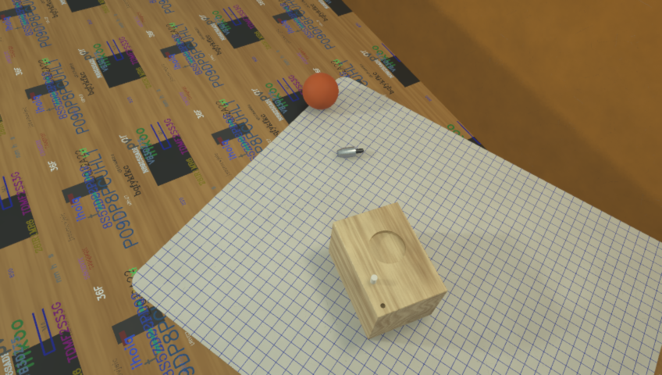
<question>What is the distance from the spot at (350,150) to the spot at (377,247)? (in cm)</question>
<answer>16</answer>
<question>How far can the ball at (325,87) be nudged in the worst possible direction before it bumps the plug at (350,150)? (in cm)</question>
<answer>6</answer>
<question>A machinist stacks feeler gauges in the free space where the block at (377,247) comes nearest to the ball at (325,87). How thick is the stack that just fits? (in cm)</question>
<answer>18</answer>
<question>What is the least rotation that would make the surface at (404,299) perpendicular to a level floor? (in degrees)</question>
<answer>90</answer>
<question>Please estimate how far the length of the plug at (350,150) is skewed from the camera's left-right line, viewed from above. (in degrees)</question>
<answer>12</answer>
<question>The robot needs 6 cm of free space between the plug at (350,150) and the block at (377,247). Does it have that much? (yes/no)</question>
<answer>yes</answer>
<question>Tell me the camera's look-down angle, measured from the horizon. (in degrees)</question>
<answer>55</answer>
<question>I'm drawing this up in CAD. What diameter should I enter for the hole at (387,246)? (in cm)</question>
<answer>3</answer>
